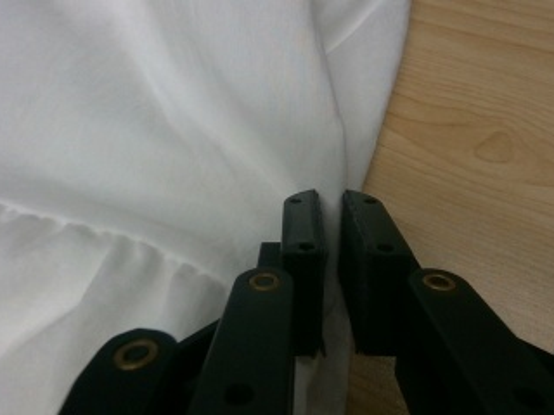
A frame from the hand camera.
From where this photo was taken, how far away is pixel (236, 33)?
Options: 31.6 cm | 15.4 cm
15.4 cm
How far back from the lens is pixel (504, 113)?
Options: 8.0 cm | 4.9 cm | 13.3 cm
13.3 cm
Quick one: depth of pixel (284, 45)?
Options: 14.4 cm | 5.2 cm | 8.7 cm | 3.2 cm
14.4 cm
Which lies at a shorter distance from the camera: pixel (168, 223) or pixel (511, 63)?
Options: pixel (511, 63) | pixel (168, 223)
pixel (168, 223)
